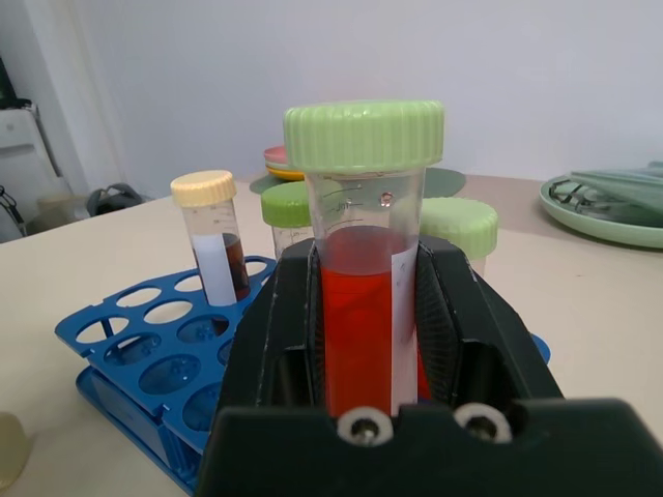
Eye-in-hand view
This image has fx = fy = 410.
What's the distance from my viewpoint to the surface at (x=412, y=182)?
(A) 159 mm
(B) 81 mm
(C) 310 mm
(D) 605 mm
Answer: B
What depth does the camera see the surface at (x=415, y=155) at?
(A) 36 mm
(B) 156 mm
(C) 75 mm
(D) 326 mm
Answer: C
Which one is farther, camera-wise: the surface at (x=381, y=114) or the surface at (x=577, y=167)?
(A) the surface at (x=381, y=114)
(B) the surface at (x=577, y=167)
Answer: B
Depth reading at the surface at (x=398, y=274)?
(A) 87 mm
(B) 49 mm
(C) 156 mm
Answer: A
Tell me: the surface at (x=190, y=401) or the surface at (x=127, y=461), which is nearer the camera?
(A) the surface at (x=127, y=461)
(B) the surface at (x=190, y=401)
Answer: B
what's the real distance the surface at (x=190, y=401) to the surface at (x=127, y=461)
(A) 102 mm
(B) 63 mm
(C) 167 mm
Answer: B
